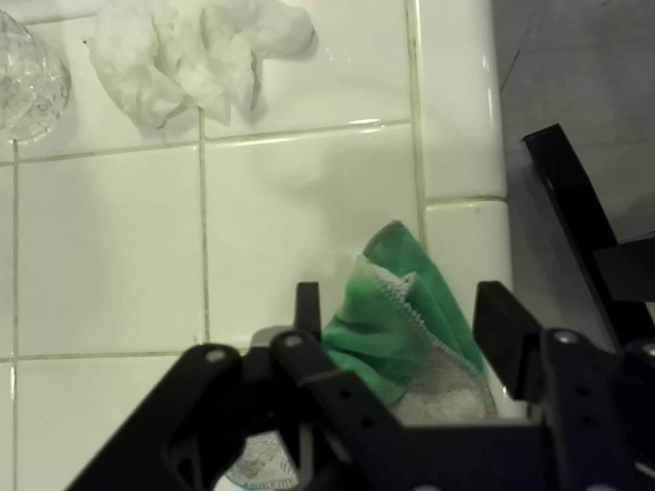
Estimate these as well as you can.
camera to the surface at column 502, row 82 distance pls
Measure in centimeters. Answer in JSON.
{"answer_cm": 117.0}
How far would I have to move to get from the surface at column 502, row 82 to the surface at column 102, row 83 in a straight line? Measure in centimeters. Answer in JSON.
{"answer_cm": 108.0}
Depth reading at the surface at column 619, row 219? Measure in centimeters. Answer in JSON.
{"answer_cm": 110.4}
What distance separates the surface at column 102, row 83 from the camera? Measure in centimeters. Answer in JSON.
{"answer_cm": 27.1}
